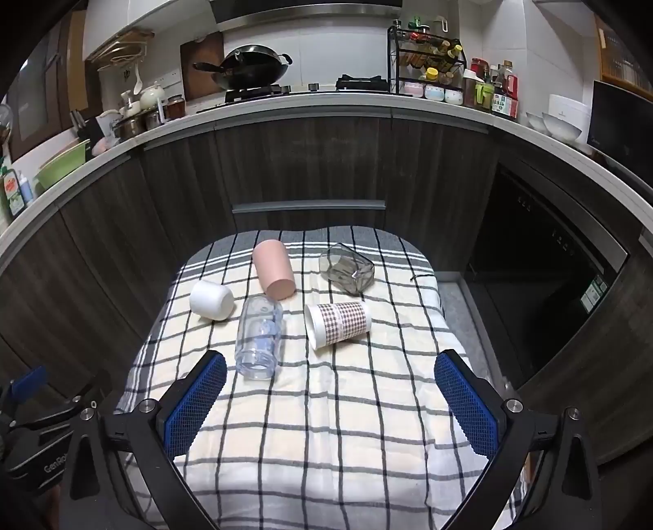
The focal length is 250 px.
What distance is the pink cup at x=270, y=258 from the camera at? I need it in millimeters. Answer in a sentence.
From the viewpoint of this photo, the pink cup at x=270, y=258 is 459 mm away.

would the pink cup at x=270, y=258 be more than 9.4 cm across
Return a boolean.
false

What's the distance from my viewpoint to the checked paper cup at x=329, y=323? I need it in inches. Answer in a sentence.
From where the picture was taken, the checked paper cup at x=329, y=323 is about 13.9 in away.

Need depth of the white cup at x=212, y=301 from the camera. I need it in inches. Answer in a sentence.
The distance between the lens and the white cup at x=212, y=301 is 15.5 in.

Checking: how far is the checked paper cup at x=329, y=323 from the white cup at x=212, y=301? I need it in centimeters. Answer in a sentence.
The checked paper cup at x=329, y=323 and the white cup at x=212, y=301 are 20.5 cm apart.

